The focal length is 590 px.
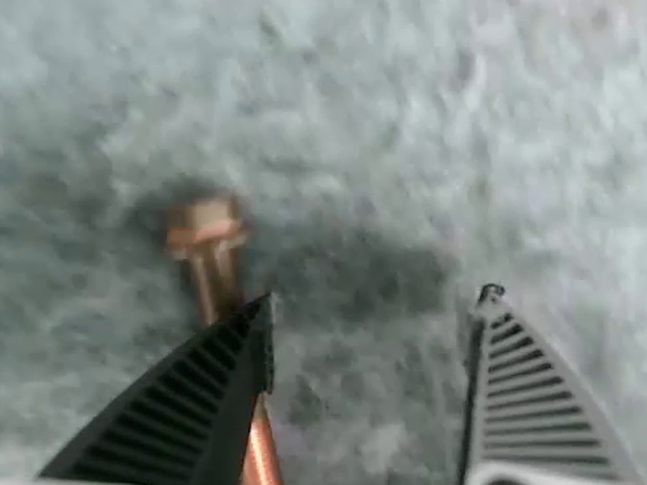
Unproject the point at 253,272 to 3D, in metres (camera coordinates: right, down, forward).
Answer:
(-0.015, 0.007, 0.127)

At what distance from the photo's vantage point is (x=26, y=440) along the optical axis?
126 mm

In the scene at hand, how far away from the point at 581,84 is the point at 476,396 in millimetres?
76

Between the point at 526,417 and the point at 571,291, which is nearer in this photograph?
the point at 526,417

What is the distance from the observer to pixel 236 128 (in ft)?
0.405

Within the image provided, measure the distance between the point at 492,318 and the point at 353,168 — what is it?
4.2 cm

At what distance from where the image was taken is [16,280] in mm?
122

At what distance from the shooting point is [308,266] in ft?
0.421

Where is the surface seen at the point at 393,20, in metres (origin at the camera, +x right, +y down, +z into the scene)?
(0.015, -0.047, 0.125)

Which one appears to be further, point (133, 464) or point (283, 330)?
point (283, 330)

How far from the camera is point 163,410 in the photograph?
92mm

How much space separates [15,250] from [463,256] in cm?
9.6

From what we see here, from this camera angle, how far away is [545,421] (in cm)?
8.7

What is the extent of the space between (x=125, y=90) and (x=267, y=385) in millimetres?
68

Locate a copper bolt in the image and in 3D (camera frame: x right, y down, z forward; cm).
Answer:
[207,231], at (-2.3, -0.2, 11.7)

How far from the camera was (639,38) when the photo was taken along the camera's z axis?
132 millimetres

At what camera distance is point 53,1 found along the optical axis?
0.117 m
